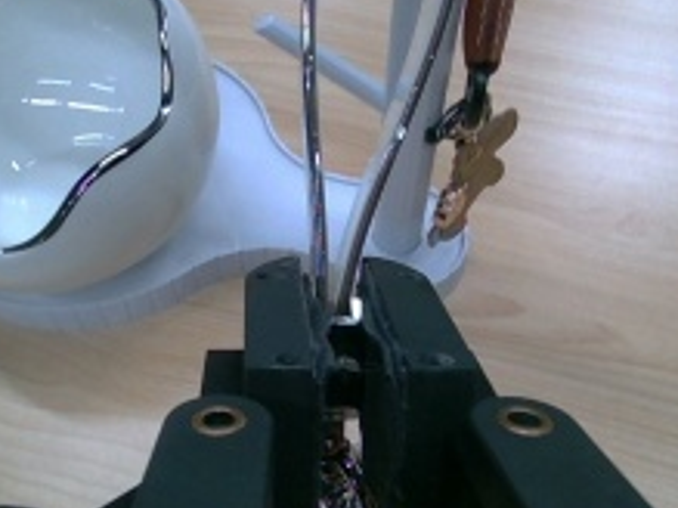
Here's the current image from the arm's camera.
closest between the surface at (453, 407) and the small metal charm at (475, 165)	The surface at (453, 407)
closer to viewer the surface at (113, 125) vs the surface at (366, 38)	The surface at (113, 125)
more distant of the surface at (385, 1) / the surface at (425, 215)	The surface at (385, 1)
